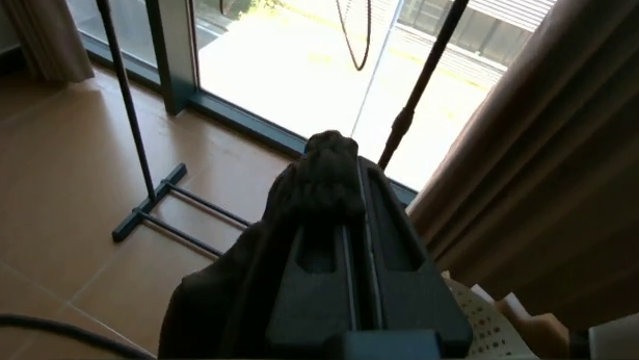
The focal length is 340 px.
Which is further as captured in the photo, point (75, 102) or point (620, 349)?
point (75, 102)

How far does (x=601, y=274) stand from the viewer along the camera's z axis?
1.099 meters

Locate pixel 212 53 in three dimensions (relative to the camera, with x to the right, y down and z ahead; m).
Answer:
(-0.490, -0.578, 1.531)

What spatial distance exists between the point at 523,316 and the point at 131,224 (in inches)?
62.63

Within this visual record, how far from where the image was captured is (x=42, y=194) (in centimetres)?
123.5

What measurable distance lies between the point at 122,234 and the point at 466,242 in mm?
1235

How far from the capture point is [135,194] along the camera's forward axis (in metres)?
1.329

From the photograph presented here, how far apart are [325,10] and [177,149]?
86.5 centimetres

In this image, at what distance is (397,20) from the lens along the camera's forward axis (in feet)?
3.526

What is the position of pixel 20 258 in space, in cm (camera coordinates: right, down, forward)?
(-98.7, 25.9, 109.0)

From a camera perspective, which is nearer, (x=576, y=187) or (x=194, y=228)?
(x=576, y=187)

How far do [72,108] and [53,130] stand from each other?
143 mm

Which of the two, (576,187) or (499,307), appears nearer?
(576,187)

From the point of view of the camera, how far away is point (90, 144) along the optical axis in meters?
1.407

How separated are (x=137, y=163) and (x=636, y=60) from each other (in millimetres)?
1608

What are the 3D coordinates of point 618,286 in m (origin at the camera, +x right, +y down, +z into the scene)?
(1.010, 0.360, 1.106)

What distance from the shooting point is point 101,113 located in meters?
1.508

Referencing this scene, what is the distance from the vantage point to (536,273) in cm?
119.7

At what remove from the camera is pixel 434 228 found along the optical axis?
4.012 feet

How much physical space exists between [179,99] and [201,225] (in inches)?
25.80

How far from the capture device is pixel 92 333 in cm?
101.2
